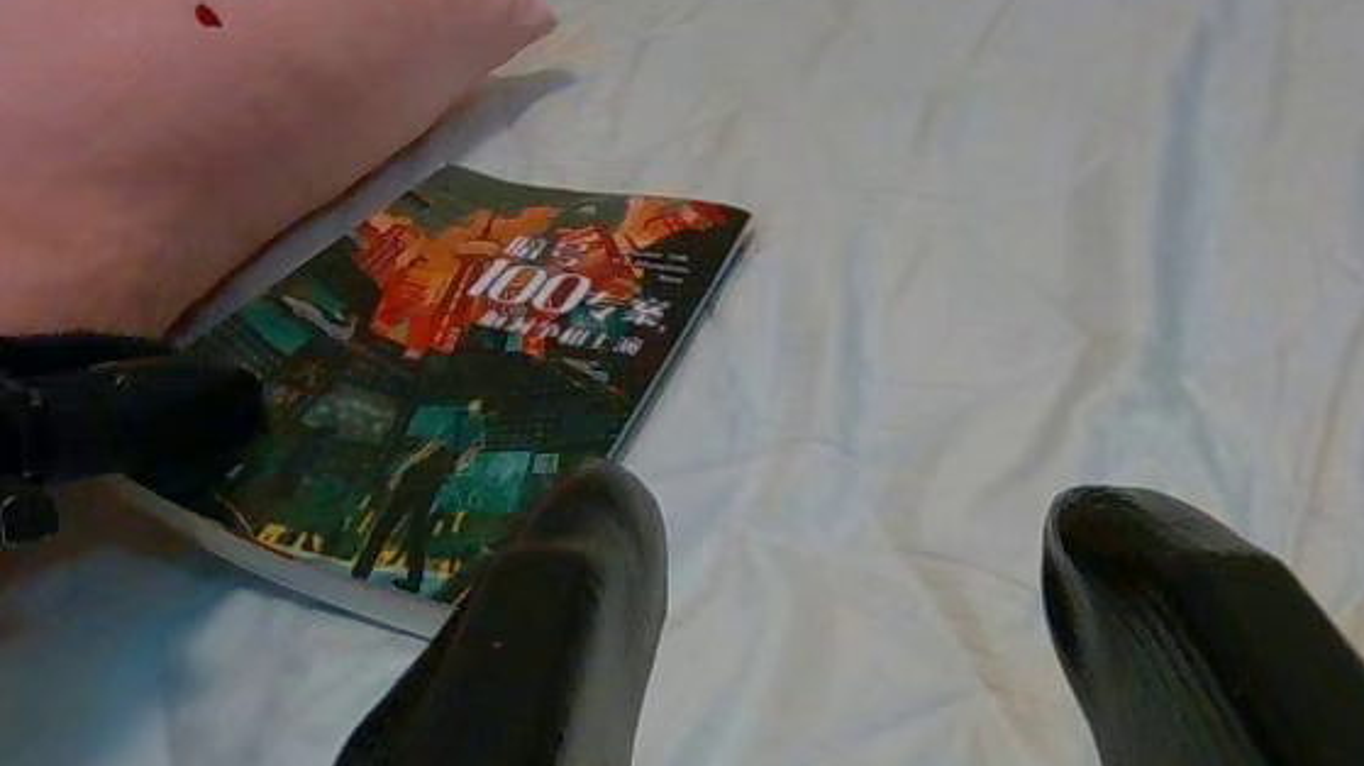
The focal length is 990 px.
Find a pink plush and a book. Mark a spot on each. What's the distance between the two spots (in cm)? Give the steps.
Pink plush: at (225, 45), depth ≈ 36.2 cm
Book: at (479, 342), depth ≈ 34.9 cm
Difference in the image plane ≈ 14.7 cm
Depth difference = 36.2 - 34.9 = 1.3 cm
Straight-line distance = √(difference in the image plane² + depth difference²) = √(14.7² + 1.3²) = 14.8 cm
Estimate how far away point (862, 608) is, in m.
0.272
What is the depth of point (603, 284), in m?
0.364
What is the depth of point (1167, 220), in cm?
38.3
